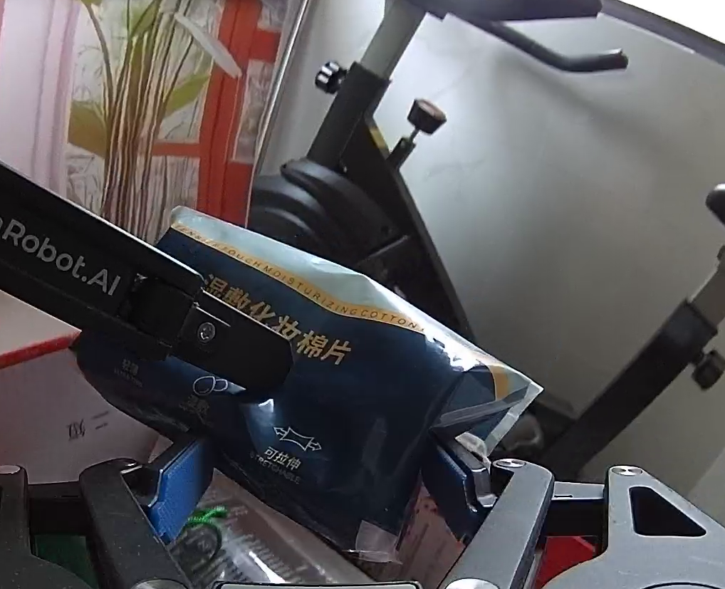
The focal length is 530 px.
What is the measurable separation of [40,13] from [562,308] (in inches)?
37.10

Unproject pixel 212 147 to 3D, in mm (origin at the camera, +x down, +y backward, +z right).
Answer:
(-198, -670, -197)

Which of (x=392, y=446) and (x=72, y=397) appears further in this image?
(x=72, y=397)

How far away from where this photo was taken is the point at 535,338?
1008mm

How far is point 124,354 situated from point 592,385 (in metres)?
0.968

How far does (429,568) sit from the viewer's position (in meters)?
0.270

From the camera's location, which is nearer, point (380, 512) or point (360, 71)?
point (380, 512)

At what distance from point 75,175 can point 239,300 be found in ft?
1.560

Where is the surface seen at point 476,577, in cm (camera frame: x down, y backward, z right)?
(3.9, -6.6, 1.7)

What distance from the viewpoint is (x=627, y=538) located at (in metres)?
0.070

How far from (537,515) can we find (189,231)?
0.141 metres

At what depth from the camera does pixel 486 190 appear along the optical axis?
99.9 centimetres

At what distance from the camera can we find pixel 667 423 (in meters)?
0.898

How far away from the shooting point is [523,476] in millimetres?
99

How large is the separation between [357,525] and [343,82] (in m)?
0.748

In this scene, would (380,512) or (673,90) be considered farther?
(673,90)

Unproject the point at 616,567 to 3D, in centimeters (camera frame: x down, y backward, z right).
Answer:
(3.9, -6.3, 3.8)

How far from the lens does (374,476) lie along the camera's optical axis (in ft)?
0.452

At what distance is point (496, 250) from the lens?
1.016m

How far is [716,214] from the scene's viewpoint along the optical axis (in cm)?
55.4

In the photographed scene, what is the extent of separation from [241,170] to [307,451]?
0.650 m

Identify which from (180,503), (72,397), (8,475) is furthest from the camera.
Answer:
(72,397)

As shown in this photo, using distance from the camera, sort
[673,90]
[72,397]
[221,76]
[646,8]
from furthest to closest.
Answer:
[646,8]
[673,90]
[221,76]
[72,397]
